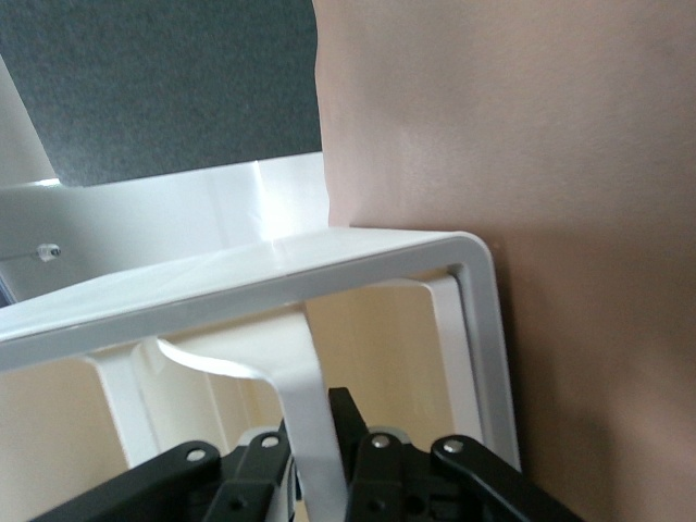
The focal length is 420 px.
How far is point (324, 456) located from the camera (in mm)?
119

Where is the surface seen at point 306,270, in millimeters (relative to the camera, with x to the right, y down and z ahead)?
(-17, 2, 159)

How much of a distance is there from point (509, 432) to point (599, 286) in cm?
8.8

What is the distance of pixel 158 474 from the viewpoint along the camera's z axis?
0.101 metres

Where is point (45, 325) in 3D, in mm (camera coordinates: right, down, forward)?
(-112, 22, 153)

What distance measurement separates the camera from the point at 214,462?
0.360 feet

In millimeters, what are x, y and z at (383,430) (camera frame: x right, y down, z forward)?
(10, 51, 130)

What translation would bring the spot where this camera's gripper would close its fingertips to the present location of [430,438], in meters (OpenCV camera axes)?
(0.051, 0.028, 0.055)

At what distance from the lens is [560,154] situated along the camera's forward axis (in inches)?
5.30

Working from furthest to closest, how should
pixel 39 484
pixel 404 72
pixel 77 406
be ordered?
pixel 404 72, pixel 77 406, pixel 39 484

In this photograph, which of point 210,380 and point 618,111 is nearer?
point 618,111

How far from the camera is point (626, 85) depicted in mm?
106

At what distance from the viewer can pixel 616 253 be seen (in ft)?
0.393

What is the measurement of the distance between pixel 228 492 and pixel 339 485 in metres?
0.041

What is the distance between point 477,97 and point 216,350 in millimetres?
145

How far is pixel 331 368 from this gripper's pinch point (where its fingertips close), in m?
0.125

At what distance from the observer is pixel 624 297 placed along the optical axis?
0.120 m

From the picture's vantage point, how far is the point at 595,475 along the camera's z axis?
0.147 metres

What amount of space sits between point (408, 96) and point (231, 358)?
0.189 metres

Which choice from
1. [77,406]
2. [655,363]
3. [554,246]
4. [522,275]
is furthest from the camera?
[77,406]

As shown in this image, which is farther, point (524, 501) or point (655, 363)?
point (655, 363)

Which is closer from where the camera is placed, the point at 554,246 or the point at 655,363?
the point at 655,363

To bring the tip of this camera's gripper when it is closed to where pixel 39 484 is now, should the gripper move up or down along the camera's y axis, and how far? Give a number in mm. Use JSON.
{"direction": "down", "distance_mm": 37}

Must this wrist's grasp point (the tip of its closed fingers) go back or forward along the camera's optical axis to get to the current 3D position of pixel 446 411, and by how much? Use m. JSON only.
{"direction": "forward", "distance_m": 0.031}

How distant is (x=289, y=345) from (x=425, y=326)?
0.085m

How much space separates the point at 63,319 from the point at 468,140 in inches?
7.20

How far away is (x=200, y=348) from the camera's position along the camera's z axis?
0.150 metres
